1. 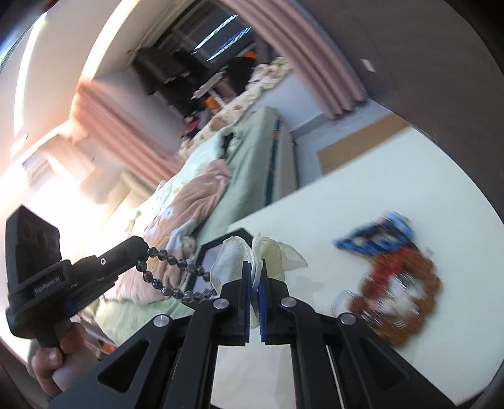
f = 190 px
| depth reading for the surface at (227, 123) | 175 centimeters |
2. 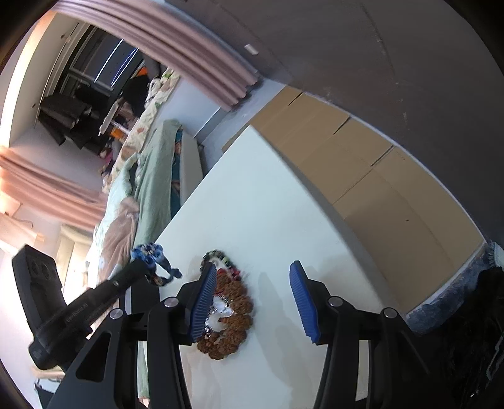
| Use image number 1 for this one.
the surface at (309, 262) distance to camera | 24 centimeters |
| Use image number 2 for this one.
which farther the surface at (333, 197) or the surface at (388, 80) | The surface at (333, 197) |
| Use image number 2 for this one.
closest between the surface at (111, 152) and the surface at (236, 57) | The surface at (236, 57) |
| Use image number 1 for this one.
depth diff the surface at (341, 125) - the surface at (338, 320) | 127 centimeters |
